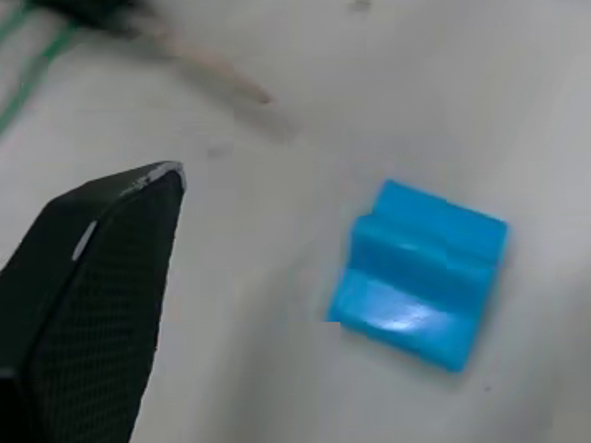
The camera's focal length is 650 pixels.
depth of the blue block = 131 millimeters
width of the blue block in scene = 29 millimeters
